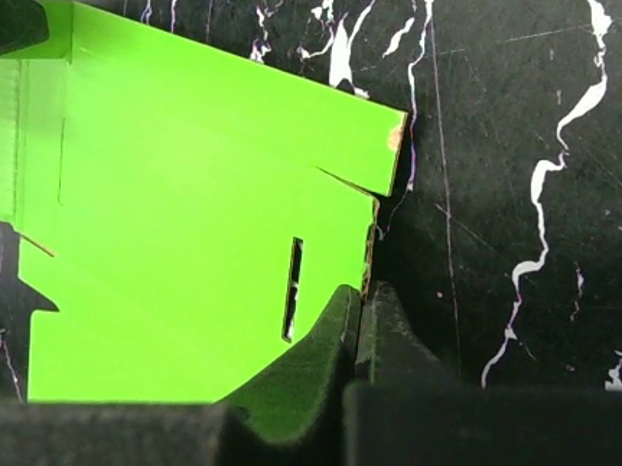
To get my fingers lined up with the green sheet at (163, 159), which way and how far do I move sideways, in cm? left: 6.8 cm
